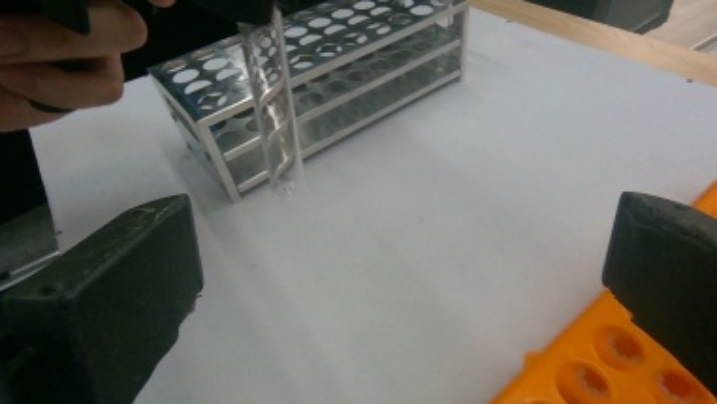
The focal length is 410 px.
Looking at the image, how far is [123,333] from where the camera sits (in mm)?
63

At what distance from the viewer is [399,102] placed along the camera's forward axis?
35.7 cm

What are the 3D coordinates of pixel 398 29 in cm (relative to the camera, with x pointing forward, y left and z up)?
(31.6, -3.1, 13.3)

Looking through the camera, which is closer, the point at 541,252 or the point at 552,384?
the point at 552,384

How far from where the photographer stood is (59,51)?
0.168 metres

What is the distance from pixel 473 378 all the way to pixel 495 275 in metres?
0.064

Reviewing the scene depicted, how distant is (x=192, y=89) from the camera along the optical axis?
28.4cm

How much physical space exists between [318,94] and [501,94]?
0.168 meters

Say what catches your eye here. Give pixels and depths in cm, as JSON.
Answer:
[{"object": "metal rack", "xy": [350, 55], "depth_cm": 30.0}]

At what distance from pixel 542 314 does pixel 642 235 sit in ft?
0.524

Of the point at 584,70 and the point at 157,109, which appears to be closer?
the point at 584,70

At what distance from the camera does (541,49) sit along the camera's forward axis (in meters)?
0.416

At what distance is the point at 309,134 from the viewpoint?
321mm

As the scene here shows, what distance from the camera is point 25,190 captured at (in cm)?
121.4

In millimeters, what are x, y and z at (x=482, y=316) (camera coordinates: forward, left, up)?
(218, -67, -62)

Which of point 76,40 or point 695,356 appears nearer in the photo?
point 695,356

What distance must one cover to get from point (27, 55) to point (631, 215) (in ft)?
0.686

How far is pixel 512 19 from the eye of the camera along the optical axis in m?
0.521
